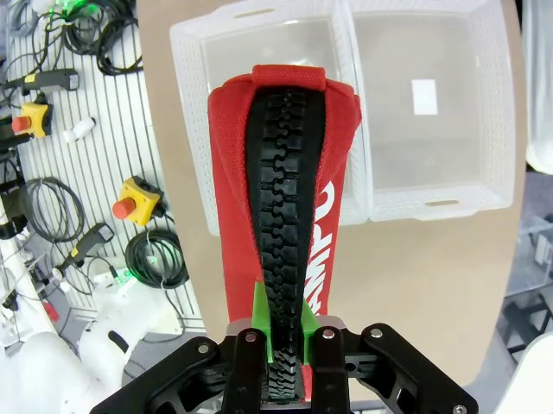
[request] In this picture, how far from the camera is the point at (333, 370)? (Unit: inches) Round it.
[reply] ~3 inches
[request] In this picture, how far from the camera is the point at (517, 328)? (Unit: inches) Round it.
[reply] ~51 inches
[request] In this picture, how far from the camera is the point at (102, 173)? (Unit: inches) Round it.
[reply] ~25 inches
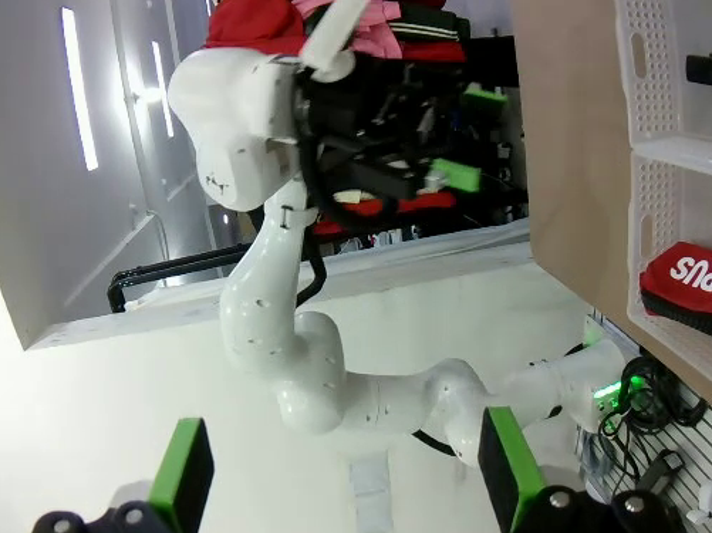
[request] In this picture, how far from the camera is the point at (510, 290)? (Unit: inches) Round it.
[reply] ~82 inches
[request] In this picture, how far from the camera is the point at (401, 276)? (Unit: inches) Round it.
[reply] ~82 inches
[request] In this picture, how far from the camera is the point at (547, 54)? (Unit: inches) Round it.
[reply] ~30 inches
